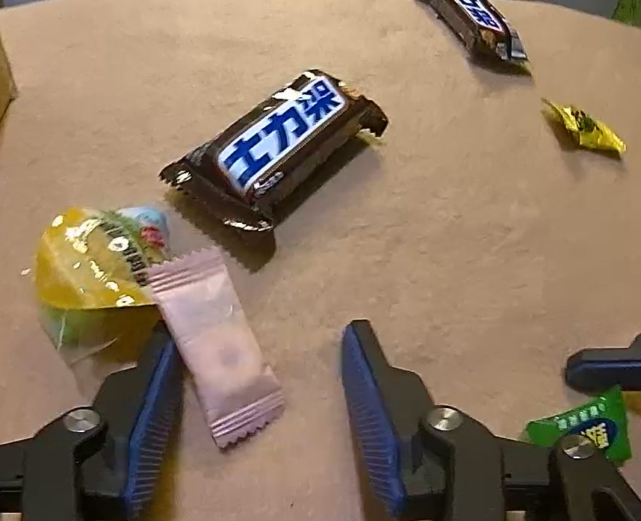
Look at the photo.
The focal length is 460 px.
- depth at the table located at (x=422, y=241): 6.0in
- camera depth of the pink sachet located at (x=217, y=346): 4.3in
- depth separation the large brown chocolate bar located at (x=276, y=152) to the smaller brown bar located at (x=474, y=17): 2.8in
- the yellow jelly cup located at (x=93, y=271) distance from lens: 4.2in
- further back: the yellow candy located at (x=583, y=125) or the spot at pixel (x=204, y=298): the yellow candy located at (x=583, y=125)
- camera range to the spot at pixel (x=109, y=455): 2.7in
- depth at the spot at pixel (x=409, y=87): 7.6in
